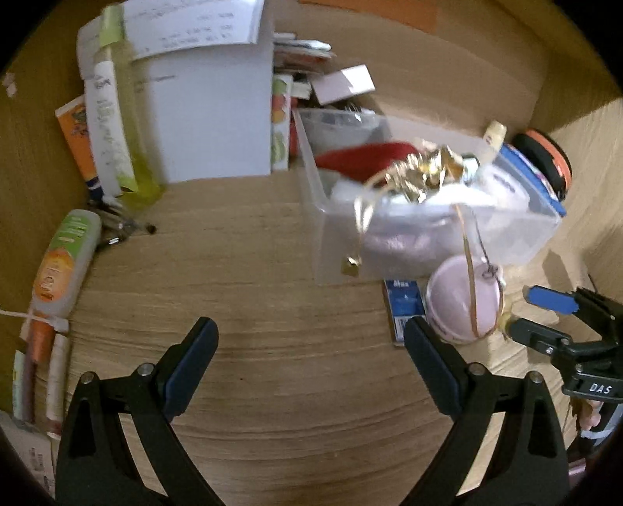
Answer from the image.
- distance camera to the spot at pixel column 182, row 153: 21.3 cm.
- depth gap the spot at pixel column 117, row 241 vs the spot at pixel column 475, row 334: 4.5 cm.
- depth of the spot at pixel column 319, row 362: 13.0 cm.
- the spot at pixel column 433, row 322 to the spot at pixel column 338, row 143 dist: 21.1 cm.
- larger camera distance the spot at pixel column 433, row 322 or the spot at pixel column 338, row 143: The spot at pixel column 338, row 143.
